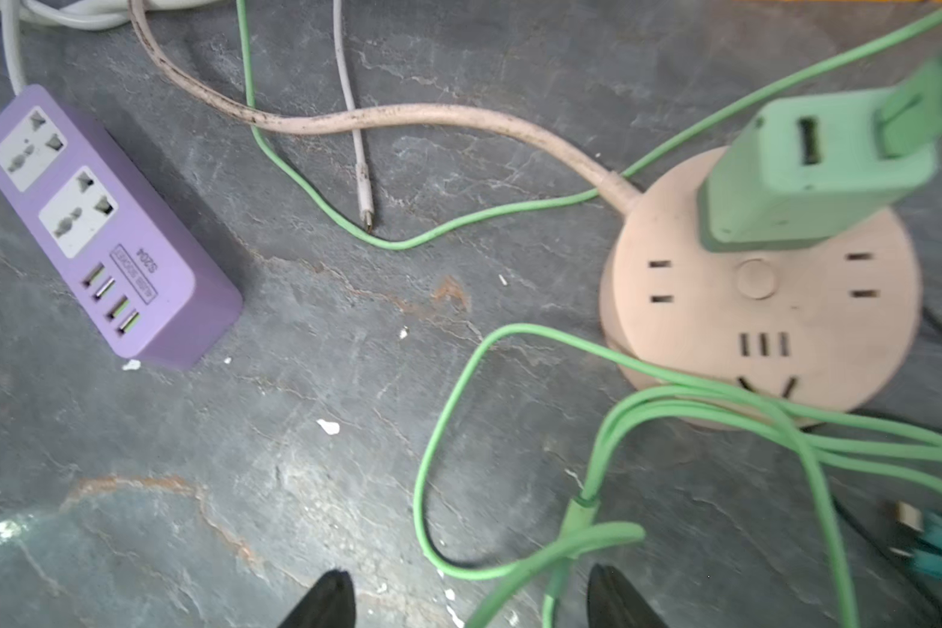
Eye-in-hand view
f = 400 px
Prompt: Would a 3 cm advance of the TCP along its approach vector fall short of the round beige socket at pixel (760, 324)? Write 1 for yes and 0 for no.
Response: 1

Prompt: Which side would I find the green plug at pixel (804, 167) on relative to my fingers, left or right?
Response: right

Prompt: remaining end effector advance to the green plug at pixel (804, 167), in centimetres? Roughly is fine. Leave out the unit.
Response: 5

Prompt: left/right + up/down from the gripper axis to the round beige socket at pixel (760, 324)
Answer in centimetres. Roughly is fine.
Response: right 11; up 3

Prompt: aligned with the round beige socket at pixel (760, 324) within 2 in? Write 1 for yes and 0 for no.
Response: 0

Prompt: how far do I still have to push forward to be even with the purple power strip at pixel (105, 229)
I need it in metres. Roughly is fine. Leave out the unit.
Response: 0.14

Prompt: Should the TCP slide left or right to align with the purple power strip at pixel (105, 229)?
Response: left

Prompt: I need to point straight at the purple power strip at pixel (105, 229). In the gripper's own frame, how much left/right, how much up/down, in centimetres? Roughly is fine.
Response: left 17; up 5

